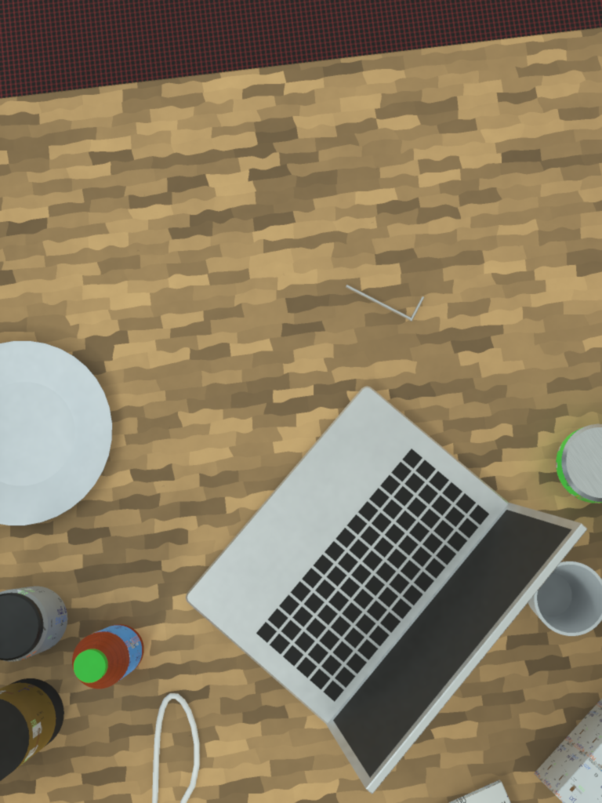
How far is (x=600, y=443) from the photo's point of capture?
1.166 metres

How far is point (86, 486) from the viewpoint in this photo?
1.177m

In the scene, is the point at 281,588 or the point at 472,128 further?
the point at 472,128

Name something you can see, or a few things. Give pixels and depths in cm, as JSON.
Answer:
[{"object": "cup", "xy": [570, 599], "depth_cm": 117.4}, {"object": "laptop", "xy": [378, 579], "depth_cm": 116.8}]

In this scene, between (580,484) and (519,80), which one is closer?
(580,484)

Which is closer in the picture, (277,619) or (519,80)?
(277,619)

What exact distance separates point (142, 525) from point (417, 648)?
0.330m

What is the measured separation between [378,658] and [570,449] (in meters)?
0.307

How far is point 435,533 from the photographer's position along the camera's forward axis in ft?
3.857

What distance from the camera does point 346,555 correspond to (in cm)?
117.2

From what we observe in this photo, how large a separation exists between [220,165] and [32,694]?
0.617 metres

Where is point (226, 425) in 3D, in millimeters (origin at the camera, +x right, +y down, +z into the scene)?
(-83, 27, 1204)

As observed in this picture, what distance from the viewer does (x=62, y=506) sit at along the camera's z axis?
117.5 cm

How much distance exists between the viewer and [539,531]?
3.469 ft

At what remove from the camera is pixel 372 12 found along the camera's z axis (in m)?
2.082

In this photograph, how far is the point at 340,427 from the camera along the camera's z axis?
119.1 centimetres

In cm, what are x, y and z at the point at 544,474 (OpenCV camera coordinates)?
(27.1, 8.1, 119.6)

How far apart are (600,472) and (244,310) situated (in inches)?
17.01
